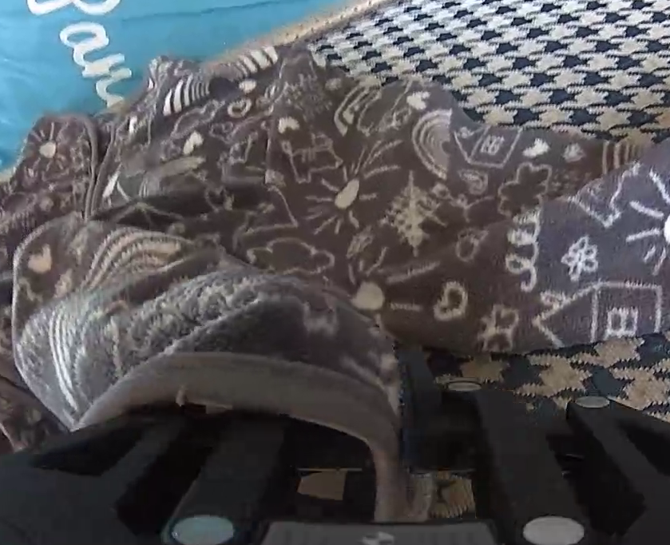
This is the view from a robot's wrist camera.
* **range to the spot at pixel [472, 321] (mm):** 220
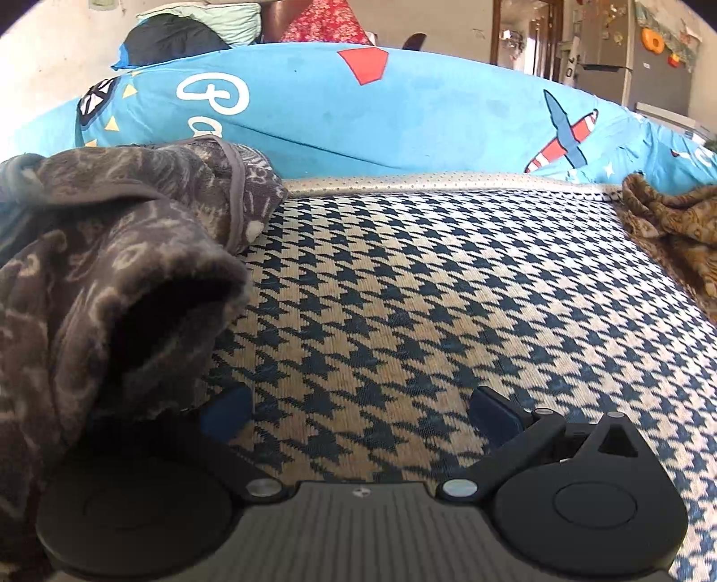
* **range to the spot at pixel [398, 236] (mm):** 252
